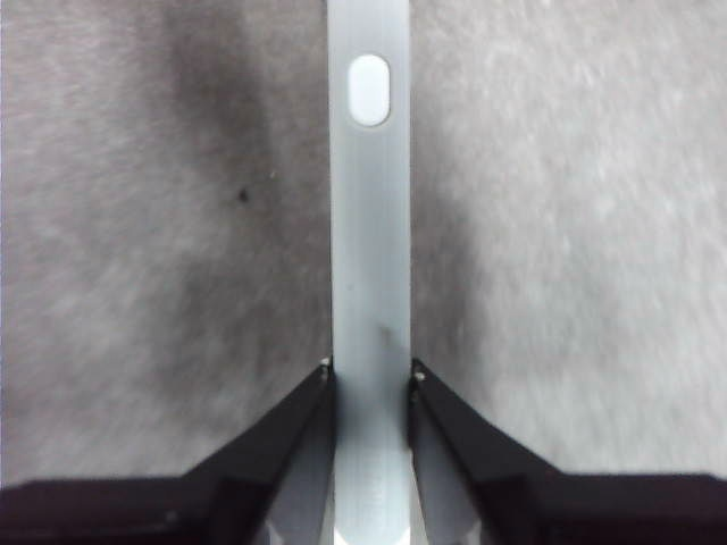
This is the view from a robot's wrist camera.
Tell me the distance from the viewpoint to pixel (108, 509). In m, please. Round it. Its depth is about 0.05m.
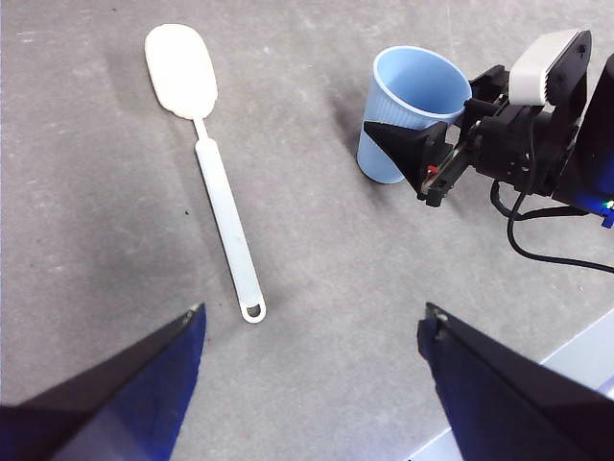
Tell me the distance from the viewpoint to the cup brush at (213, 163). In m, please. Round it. Its depth is about 0.39m.
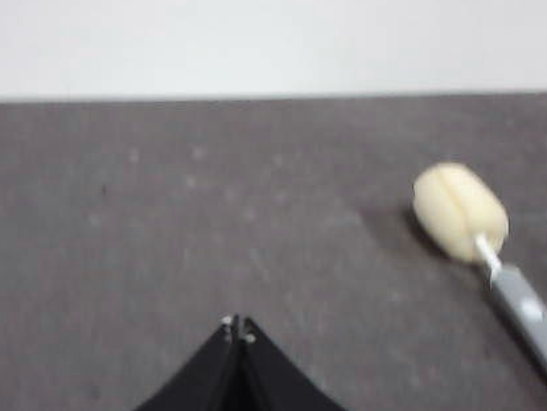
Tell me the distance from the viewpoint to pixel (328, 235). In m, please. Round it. Its depth is about 0.47m.
